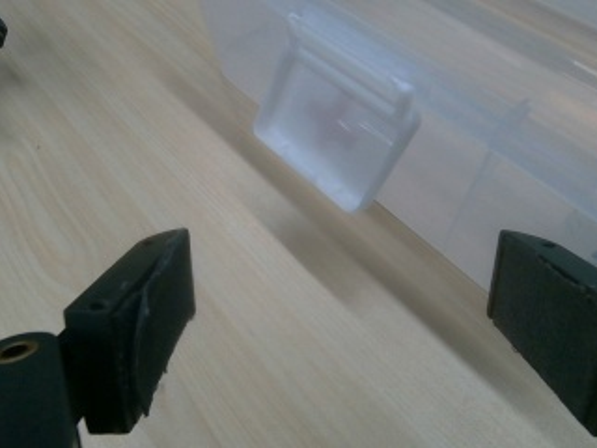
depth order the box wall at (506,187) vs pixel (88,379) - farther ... box wall at (506,187)
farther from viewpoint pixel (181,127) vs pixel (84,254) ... pixel (181,127)
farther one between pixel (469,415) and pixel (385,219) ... pixel (385,219)
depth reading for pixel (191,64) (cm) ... 29.8
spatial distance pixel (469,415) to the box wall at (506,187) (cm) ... 10.1
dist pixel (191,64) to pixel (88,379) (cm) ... 27.5
